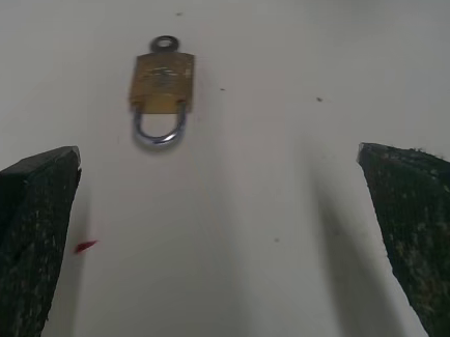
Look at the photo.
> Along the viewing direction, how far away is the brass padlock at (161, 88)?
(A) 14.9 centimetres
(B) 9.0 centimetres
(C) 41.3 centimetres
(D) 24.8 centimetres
A
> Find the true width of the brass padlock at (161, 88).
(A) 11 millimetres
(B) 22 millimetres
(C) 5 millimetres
B
